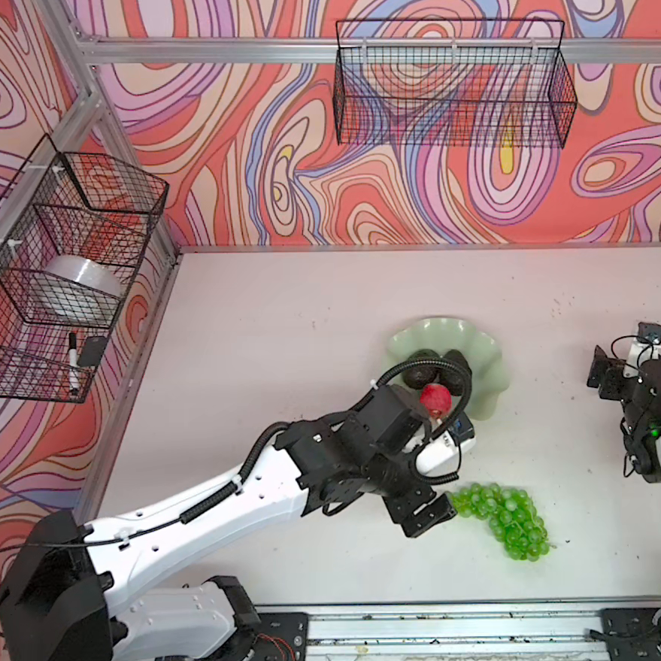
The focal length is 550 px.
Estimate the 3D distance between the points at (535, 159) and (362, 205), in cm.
37.4
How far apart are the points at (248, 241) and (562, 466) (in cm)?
82.1
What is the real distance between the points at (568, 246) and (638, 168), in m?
0.23
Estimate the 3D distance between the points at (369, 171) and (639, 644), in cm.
91.4
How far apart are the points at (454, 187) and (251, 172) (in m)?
0.42
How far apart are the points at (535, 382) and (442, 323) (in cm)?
20.3
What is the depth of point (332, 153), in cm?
110.0
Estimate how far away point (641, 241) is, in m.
1.29
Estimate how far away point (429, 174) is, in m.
1.14
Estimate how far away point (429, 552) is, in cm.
82.8
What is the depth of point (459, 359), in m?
1.01
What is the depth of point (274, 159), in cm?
110.4
